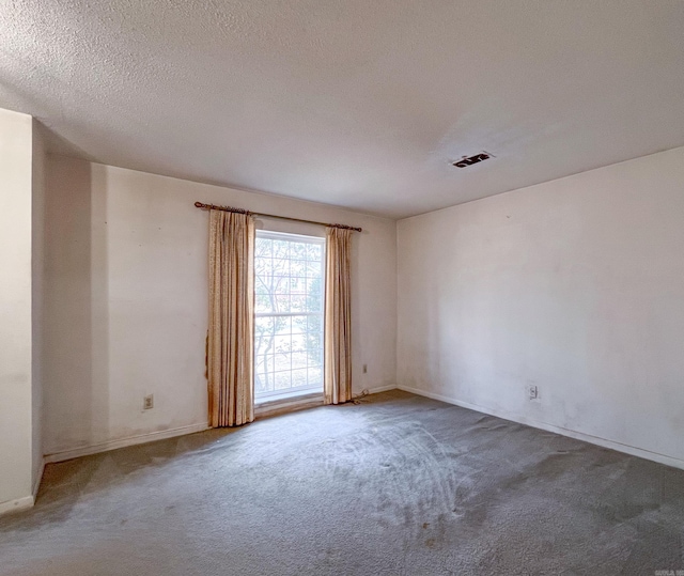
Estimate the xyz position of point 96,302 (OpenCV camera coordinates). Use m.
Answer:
(-2.07, 0.13, 2.92)

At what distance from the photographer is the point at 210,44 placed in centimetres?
155

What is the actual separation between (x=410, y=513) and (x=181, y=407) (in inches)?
90.2

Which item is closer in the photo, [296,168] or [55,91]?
[55,91]

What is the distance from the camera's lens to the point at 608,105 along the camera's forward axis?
202cm

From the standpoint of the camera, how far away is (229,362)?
3455mm

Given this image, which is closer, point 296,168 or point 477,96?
point 477,96

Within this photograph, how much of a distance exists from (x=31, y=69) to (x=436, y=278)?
3988 mm

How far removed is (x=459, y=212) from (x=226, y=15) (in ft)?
11.1

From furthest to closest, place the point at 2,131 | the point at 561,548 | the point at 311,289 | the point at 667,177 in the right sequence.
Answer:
the point at 311,289 → the point at 667,177 → the point at 2,131 → the point at 561,548

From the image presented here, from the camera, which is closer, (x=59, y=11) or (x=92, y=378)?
(x=59, y=11)

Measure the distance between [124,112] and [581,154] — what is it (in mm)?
3278

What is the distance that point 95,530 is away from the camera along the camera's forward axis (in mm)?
1891

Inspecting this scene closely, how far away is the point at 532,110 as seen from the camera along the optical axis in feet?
6.86

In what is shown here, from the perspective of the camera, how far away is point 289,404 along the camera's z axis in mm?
3986

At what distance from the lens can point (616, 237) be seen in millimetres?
2926

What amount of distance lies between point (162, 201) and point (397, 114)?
2.30 m

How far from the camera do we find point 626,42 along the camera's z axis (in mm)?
1527

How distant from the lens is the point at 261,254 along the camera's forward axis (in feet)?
12.7

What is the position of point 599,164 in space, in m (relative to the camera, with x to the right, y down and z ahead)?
(2.18, -1.05, 2.94)

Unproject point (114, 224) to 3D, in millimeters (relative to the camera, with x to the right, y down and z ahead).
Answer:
(-1970, -547, 3012)

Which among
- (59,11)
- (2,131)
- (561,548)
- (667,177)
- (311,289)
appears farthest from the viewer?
(311,289)

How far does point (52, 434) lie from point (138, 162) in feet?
7.49
